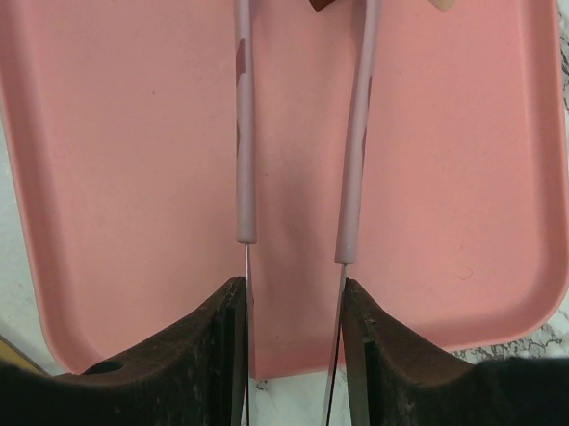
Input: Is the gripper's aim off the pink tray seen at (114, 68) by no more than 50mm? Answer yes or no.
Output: no
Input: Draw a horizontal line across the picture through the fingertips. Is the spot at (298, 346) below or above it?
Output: below
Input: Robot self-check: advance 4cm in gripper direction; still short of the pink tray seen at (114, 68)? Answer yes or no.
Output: yes
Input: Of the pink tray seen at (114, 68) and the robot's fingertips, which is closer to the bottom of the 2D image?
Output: the robot's fingertips
